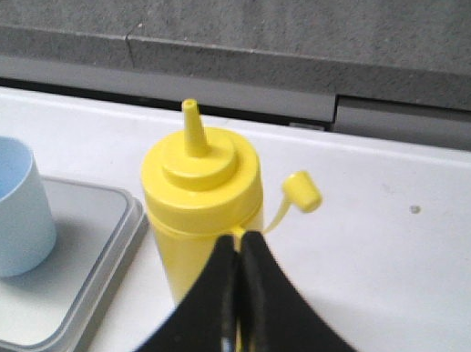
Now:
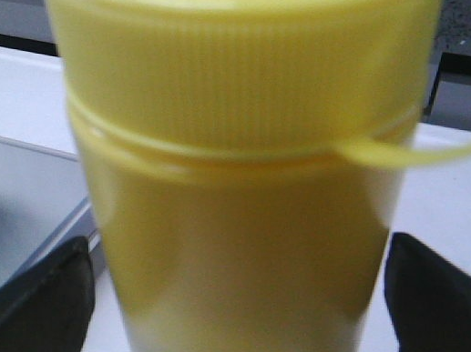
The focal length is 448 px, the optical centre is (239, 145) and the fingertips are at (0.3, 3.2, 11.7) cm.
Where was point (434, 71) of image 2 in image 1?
[332, 102]
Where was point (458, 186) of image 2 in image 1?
[345, 177]
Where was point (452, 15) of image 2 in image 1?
[335, 73]
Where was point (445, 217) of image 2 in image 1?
[335, 199]
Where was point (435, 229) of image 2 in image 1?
[328, 208]
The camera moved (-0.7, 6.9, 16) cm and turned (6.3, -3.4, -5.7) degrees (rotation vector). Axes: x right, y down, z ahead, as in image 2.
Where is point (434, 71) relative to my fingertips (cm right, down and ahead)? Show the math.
Match in image 1: (332, 102)
Lens distortion: small
With the camera's turn undone = (332, 102) rotated by (-6.3, 3.4, 5.7) degrees = (361, 162)
Parallax in y = 162 − 71 = 91 px
Pixels from centre = 162 − 145 = 17 px
Depth = (focal length × move down − pixels from centre × move ahead) / parallax = (448 × 6.9 − 17 × 16) / 91 = (3091.2 − 272) / 91 = 2819.2 / 91 = 31.0 cm
Right of the camera = (x − centre x) × depth / focal length = (434 − 239) × 31.0 / 448 = 13.5 cm
Down from the camera = (y − centre y) × depth / focal length = (71 − 145) × 31.0 / 448 = -5.1 cm
From the fingertips = (right, down, depth) − fingertips = (13.5, -5.1, 31.0) − (0.3, 3.2, 11.7) = (13.2, -8.3, 19.3) cm
Between the fingers? no
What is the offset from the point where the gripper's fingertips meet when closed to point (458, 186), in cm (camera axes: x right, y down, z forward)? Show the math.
Match in image 1: (345, 177)
Lens distortion: small
With the camera's turn undone = (345, 177) rotated by (-6.3, 3.4, 5.7) degrees = (369, 240)
Parallax in x = 369 − 458 = -89 px
Pixels from centre = 369 − 239 = 130 px
Depth = (focal length × move right − pixels from centre × move ahead) / parallax = (448 × (-0.7) − 130 × 16) / (-89) = (-313.6 − 2080) / (-89) = -2393.6 / (-89) = 26.9 cm
Right of the camera = (x − centre x) × depth / focal length = (458 − 239) × 26.9 / 448 = 13.1 cm
Down from the camera = (y − centre y) × depth / focal length = (186 − 145) × 26.9 / 448 = 2.5 cm
From the fingertips = (right, down, depth) − fingertips = (13.1, 2.5, 26.9) − (0.3, 3.2, 11.7) = (12.8, -0.7, 15.2) cm
Between the fingers? no
